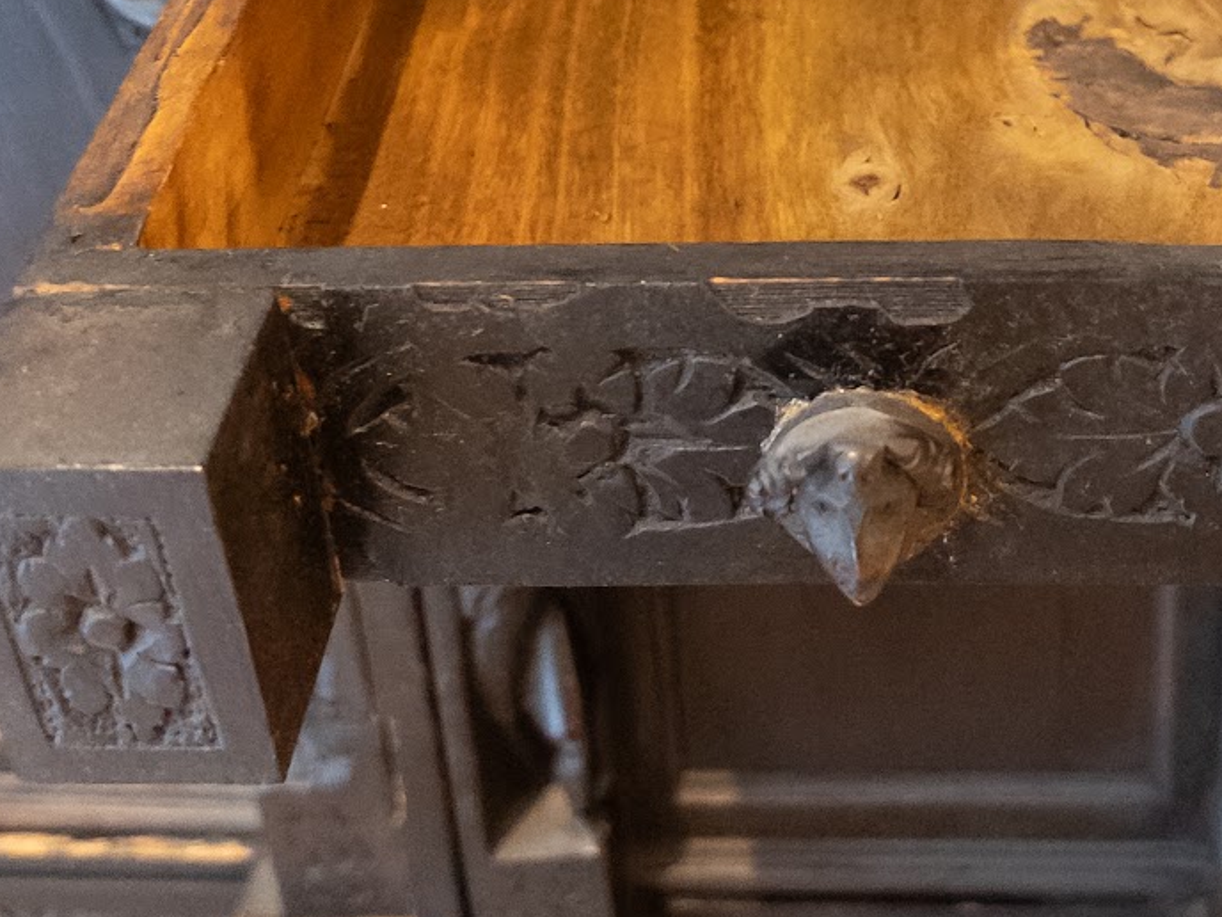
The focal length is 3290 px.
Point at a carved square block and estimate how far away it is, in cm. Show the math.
Location: (137, 534)
Edge pixels: (105, 297), (169, 775)
Span in pixels = sqrt((169 - 105)^2 + (775 - 297)^2) = 482 px
True span: about 8.6 cm
Distance from the camera = focal length * true span / span in pixels = 3290 * 8.6 / 482 = 58.7 cm
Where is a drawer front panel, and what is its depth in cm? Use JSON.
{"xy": [997, 356], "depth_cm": 61.1}
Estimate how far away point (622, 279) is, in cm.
60.2
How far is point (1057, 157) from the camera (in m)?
0.737
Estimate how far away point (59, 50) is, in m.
0.863
